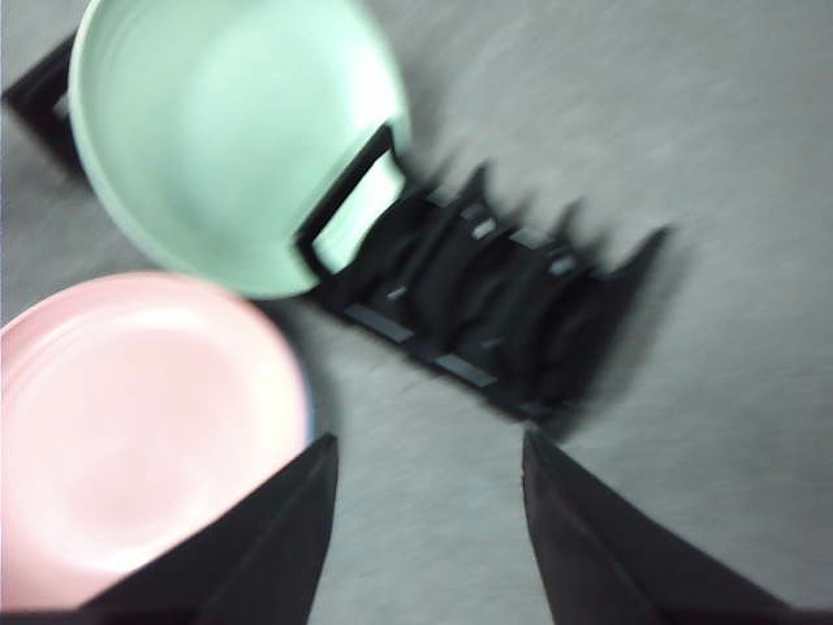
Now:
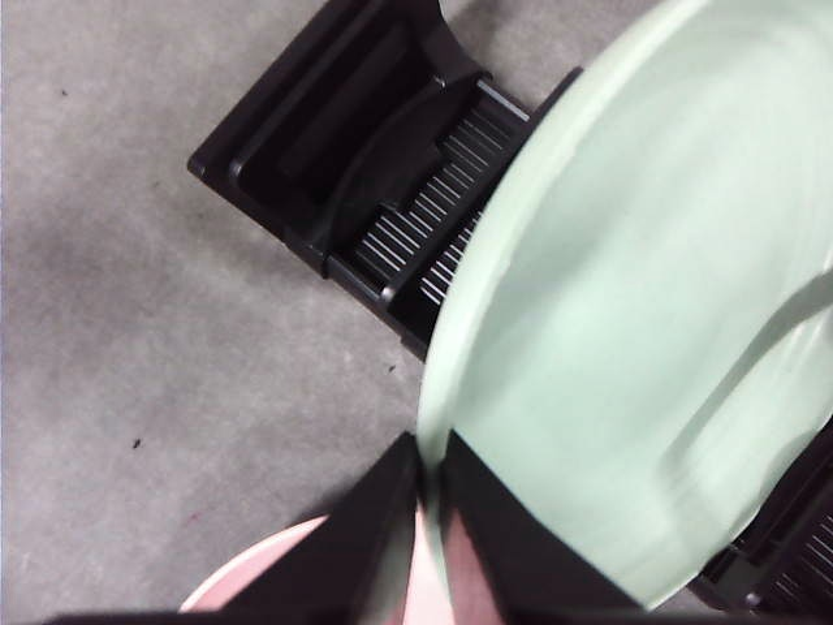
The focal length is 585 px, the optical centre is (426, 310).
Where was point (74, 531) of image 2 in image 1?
out of view
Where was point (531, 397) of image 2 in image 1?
[163, 136]
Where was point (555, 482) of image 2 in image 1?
[191, 192]
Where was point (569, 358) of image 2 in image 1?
[183, 120]
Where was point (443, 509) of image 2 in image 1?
on the gripper
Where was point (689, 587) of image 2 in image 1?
[339, 322]
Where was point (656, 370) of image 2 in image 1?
[250, 146]
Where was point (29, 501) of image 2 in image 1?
out of view
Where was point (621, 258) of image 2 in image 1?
[199, 71]
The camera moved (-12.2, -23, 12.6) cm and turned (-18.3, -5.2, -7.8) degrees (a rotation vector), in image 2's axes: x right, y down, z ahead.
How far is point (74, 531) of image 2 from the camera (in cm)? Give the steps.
Match in image 1: out of view, so can't triangulate
Estimated depth ≈ 26.5 cm
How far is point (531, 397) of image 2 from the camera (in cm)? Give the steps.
Match in image 1: (163, 136)
Lens distortion: small
Corrected for the turn = (163, 136) rotated by (18.3, 5.2, 7.8) degrees = (228, -123)
Disparity in y = -123 - 397 = -520 px
Pixels from centre = -123 - 310 = -433 px
Depth = (focal length · move down - pixels from centre · move ahead) / disparity = (585 · (-23) - (-433) · 12.6) / (-520) = (-13455 - (-5455.8)) / (-520) = -7999.2 / (-520) = 15.4 cm
